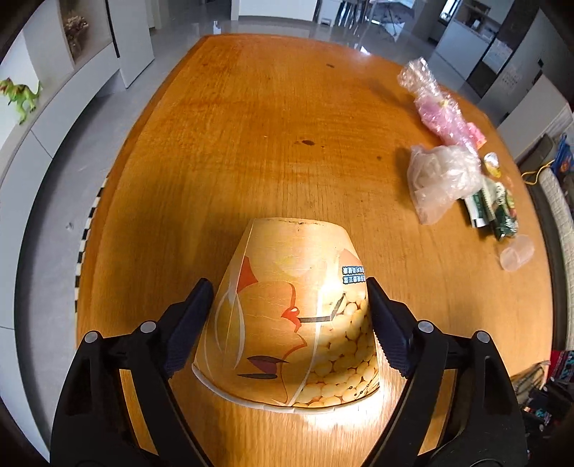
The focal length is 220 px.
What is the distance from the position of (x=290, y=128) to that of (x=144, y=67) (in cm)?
142.7

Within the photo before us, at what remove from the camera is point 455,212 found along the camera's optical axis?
0.193 meters

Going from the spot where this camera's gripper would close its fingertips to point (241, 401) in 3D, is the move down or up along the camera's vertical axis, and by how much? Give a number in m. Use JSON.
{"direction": "down", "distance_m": 0.035}

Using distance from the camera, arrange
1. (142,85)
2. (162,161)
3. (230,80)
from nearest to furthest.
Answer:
(162,161) → (230,80) → (142,85)

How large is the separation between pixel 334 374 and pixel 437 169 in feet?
0.603

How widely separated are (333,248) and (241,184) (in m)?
0.099

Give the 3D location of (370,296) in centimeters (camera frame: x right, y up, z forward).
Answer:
(3.9, -3.1, 9.6)

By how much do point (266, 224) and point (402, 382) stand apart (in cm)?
15.6

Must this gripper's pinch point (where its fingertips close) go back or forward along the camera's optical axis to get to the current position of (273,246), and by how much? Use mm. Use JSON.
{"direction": "back", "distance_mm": 40}

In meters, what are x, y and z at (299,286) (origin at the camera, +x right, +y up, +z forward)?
(0.004, -0.021, 0.084)

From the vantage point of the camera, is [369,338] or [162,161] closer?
[369,338]

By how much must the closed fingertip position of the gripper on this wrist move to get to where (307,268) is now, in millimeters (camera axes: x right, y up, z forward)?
(8, 20, -44)

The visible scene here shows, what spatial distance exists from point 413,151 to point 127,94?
132.0 centimetres

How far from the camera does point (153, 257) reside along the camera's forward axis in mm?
134

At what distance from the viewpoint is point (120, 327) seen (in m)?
0.110

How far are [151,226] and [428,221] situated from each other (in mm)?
233

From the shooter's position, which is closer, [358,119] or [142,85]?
[358,119]

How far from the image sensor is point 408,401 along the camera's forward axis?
0.040 metres

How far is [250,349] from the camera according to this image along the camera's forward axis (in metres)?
0.076

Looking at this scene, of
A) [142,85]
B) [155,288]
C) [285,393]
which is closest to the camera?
[285,393]

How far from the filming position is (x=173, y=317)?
0.074 metres

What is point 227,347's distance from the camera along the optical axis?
0.079 meters

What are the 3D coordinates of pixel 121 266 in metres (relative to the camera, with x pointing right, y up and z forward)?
(-0.122, -0.026, 0.126)

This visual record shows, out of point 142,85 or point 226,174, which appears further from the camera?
point 142,85

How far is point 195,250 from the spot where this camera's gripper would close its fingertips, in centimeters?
6.7

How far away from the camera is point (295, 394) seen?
0.231 feet

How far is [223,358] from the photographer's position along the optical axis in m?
0.078
